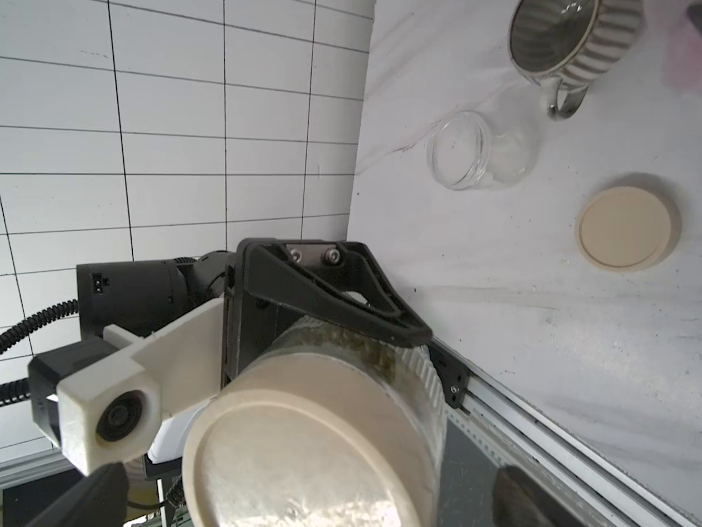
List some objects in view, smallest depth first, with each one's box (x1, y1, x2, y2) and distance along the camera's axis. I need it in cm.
round beige lid: [576, 186, 680, 272], 36.6 cm
clear glass cup: [427, 85, 540, 191], 48.3 cm

